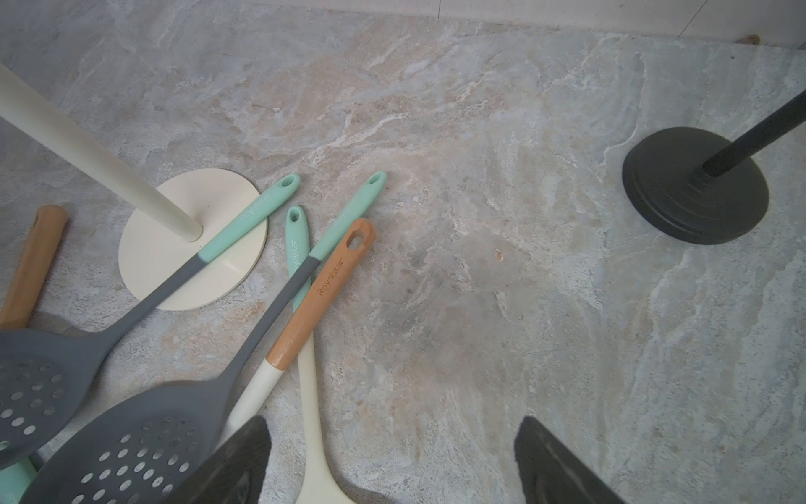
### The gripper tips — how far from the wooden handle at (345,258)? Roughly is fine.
It measures 15 cm.

